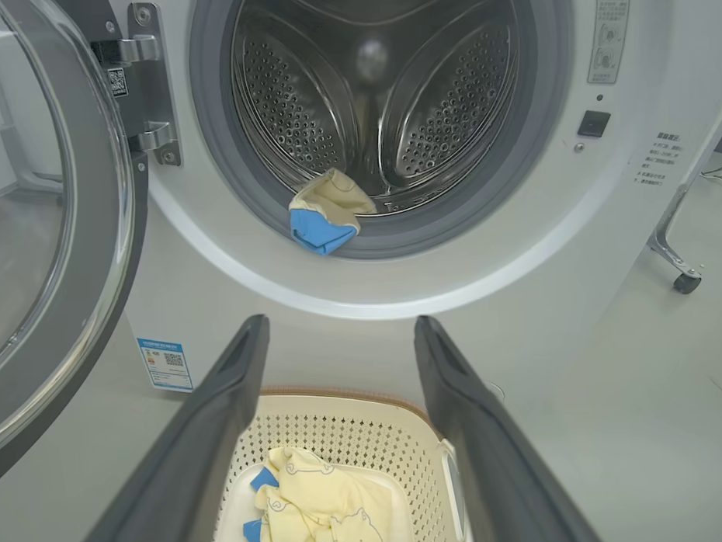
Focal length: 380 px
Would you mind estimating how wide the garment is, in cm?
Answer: 8.0
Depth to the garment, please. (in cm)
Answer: 41.6
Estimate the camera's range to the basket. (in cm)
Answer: 49.0
